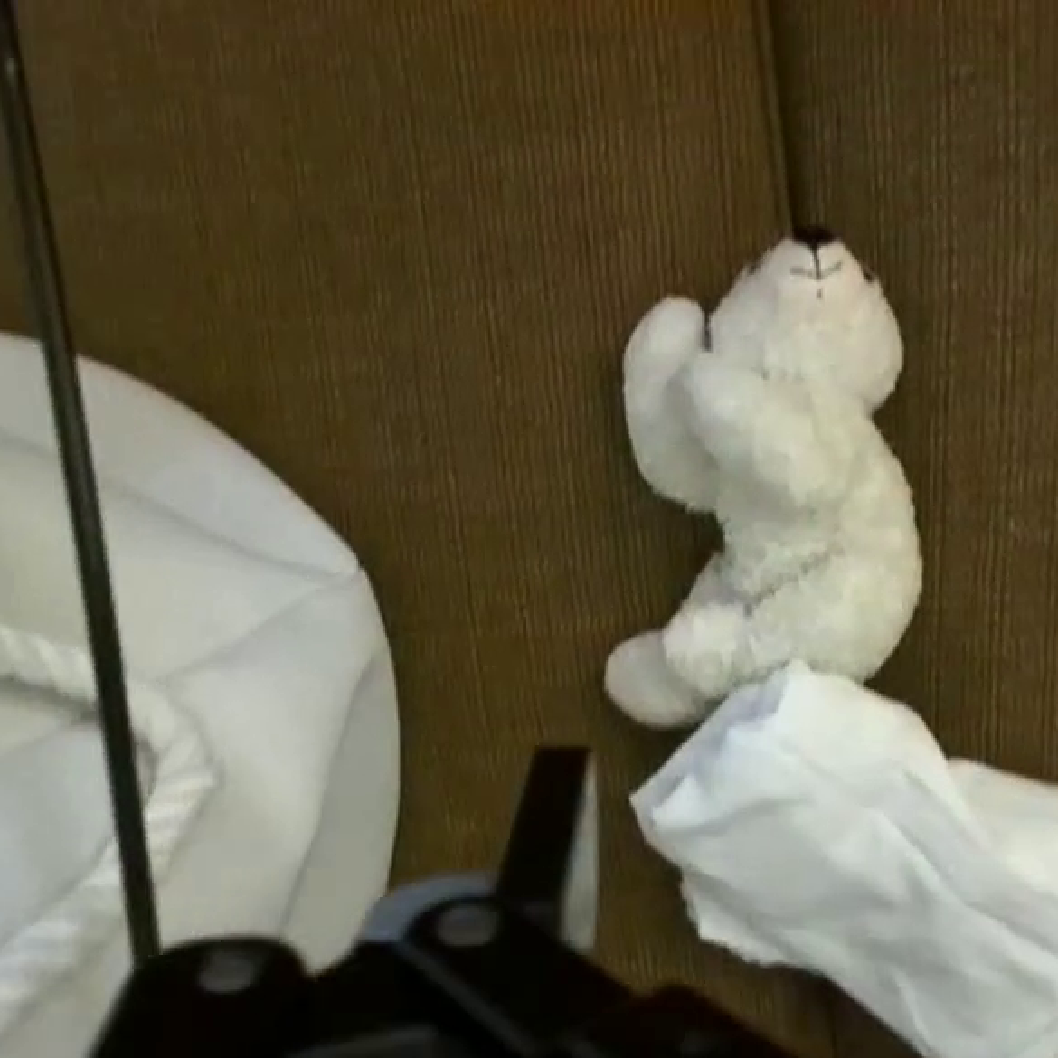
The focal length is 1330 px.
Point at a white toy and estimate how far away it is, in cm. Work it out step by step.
Location: (760, 377)
Edge pixels: (762, 257), (762, 679)
Size in the image = 679 − 257 = 422 px
Real size ≈ 14.9 cm
Depth = focal length × real size ÷ size in the image = 1330 × 14.9 ÷ 422 = 47.0 cm
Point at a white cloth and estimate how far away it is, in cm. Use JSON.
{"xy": [977, 892], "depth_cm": 47.8}
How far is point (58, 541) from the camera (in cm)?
41.7
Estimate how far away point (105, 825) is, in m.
0.371
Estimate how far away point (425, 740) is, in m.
0.563
